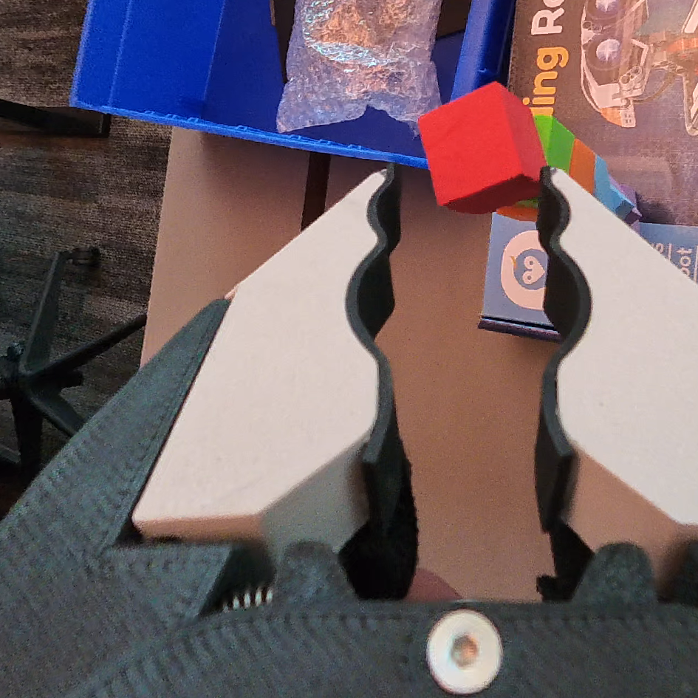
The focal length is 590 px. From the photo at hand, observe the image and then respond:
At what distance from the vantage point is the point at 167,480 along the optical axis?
0.08 m

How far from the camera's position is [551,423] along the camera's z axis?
0.07m

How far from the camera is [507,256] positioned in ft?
1.03

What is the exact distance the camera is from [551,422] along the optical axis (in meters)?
0.07

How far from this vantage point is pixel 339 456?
0.07m

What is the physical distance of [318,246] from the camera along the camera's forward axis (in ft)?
0.35

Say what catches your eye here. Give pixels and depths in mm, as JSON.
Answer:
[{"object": "bubble-wrap packet", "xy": [367, 36], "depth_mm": 364}, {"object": "red cube", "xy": [478, 143], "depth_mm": 138}]

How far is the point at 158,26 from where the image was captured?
468mm
